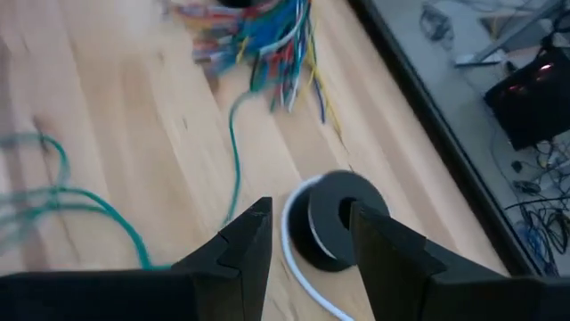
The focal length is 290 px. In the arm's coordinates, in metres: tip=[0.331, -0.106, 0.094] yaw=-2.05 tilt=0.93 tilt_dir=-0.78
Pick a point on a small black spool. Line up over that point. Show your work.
Small black spool: at (319, 215)
Going straight down, the gripper lands at: (247, 258)
Gap right in the image ≈ 0.038 m
Gap up in the image ≈ 0.024 m
Image right, in the arm's axes = (cos(yaw), sin(yaw)) = (cos(-2.05), sin(-2.05)) = (-0.461, -0.887)
Image up, in the arm's axes = (-sin(yaw), cos(yaw)) = (0.887, -0.461)
Move = gap right * image right + gap up * image up = 0.038 * (-0.461, -0.887) + 0.024 * (0.887, -0.461) = (0.004, -0.045) m
Target = tip + move = (0.331, -0.106) + (0.004, -0.045) = (0.335, -0.151) m
Length of the move = sqrt(0.004^2 + (-0.045)^2) = 0.045 m
Lined up already (within 0.02 m)? 0.045 >= 0.02, so no
